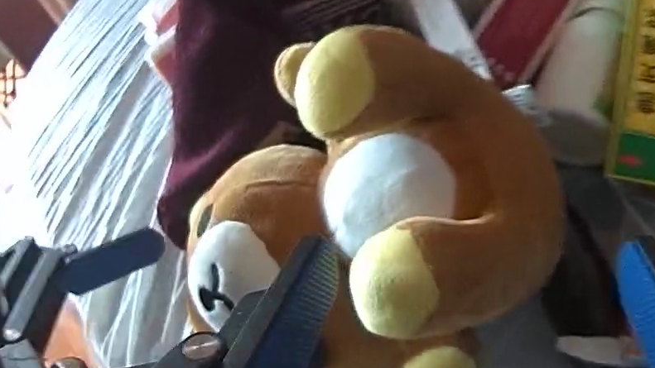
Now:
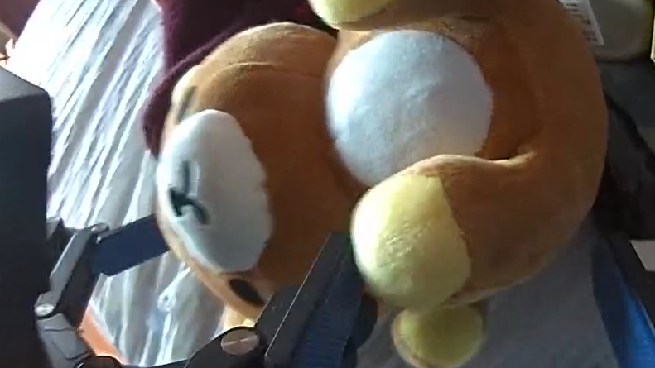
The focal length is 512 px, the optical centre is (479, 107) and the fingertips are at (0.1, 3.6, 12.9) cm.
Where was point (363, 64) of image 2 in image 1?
[348, 167]
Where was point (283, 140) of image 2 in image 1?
[291, 241]
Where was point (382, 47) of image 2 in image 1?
[363, 151]
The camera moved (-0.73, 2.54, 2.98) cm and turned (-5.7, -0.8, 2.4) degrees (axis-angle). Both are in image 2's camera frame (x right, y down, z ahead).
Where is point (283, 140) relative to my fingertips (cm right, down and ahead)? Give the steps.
Same point in image 1: (291, 241)
Lens distortion: too large to triangulate
Depth ≈ 13.9 cm
Right of the camera ≈ -5.6 cm
Down from the camera ≈ 0.9 cm
From the fingertips = (right, down, depth) - fingertips = (-5.6, 0.9, 13.9) - (0.1, 3.6, 12.9) = (-5.7, -2.7, 1.0) cm
Would closing now pinch that exact spot? no
